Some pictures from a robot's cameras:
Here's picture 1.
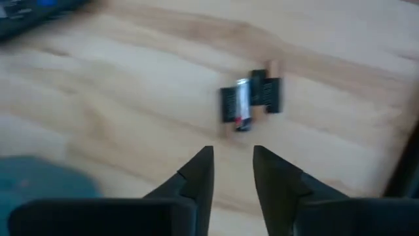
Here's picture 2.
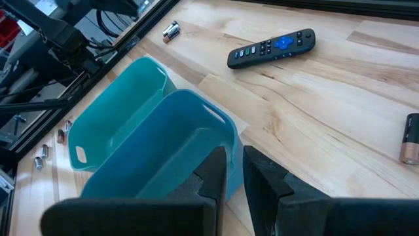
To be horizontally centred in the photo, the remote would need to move left.
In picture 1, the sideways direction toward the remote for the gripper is left.
